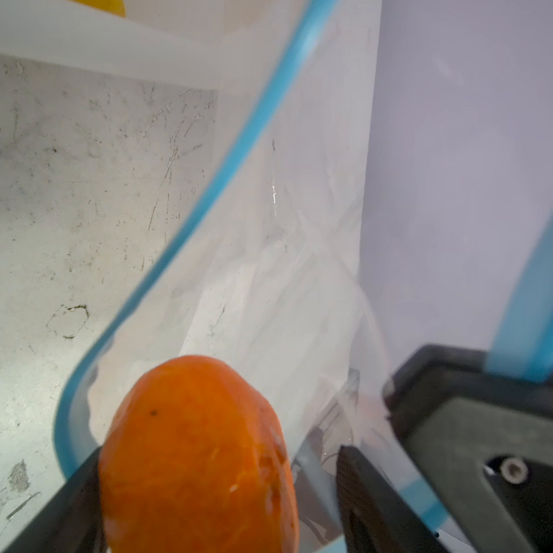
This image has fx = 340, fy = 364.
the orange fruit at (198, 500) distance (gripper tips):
2.5 cm
